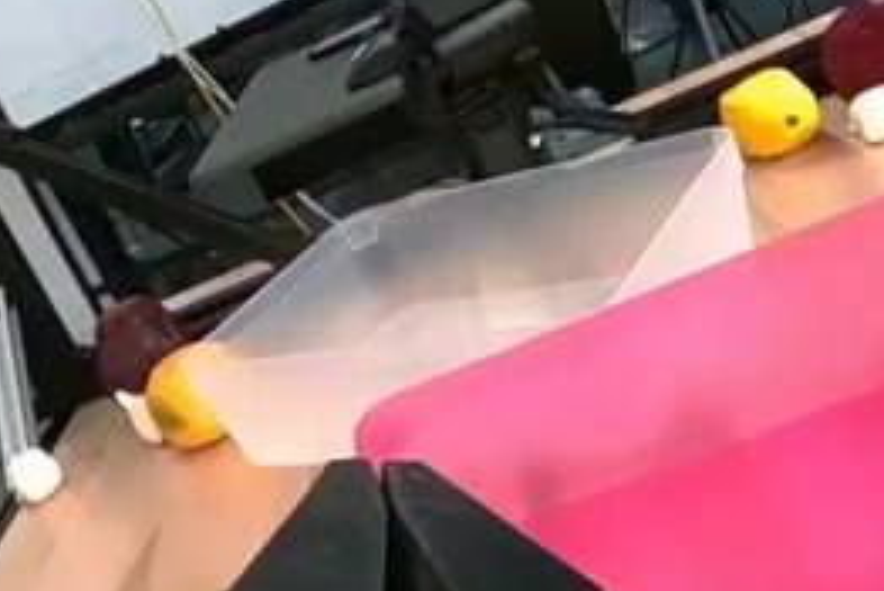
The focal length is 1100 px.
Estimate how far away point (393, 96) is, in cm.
110.2
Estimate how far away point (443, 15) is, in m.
0.692
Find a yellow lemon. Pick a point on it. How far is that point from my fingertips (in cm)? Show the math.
Where the fingertips would meet: at (398, 508), depth ≈ 10.9 cm
Yellow lemon: at (767, 109), depth ≈ 62.2 cm
Forward = object depth - fingertip depth = 62.2 - 10.9 = 51.3 cm
Right of the fingertips ≈ 26.0 cm
Down from the fingertips ≈ -13.9 cm
Distance = √(forward² + right² + down²) = √(51.3² + 26.0² + (-13.9)²) = 59.2 cm
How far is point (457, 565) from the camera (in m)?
0.081
